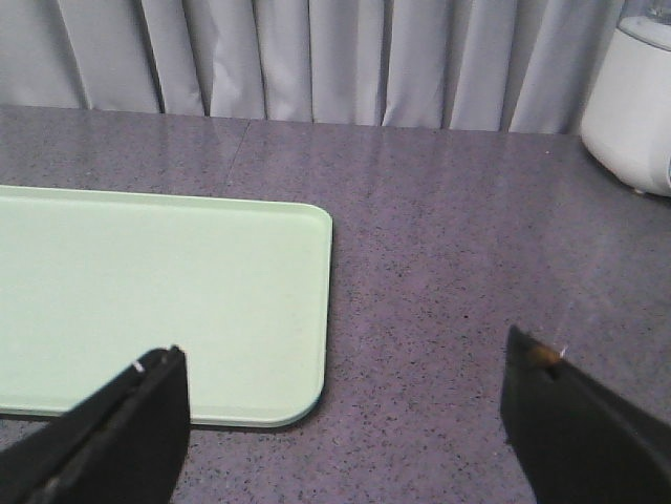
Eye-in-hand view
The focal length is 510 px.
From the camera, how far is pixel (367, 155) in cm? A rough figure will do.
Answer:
67 cm
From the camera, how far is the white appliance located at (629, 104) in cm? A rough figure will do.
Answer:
58 cm
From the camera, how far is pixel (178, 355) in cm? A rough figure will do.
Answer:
11 cm
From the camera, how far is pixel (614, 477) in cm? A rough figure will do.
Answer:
7 cm
